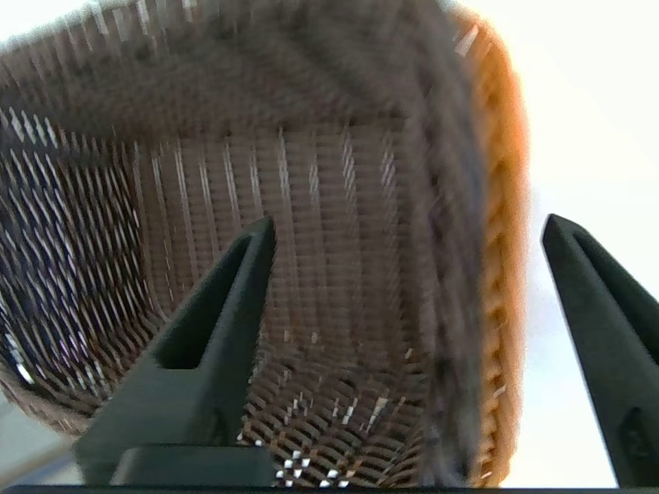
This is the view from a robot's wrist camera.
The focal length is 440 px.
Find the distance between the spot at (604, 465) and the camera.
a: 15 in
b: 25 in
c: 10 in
c: 10 in
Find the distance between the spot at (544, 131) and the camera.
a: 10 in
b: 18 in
a: 10 in
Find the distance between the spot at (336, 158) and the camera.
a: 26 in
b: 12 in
b: 12 in
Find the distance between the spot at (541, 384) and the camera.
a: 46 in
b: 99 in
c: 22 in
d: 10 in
d: 10 in
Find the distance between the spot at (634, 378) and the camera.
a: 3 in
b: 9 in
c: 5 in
a: 3 in
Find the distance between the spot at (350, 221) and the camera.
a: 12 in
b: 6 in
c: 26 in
a: 12 in
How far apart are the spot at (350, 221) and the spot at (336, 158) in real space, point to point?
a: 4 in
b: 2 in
b: 2 in
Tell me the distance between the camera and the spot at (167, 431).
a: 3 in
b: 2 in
a: 3 in
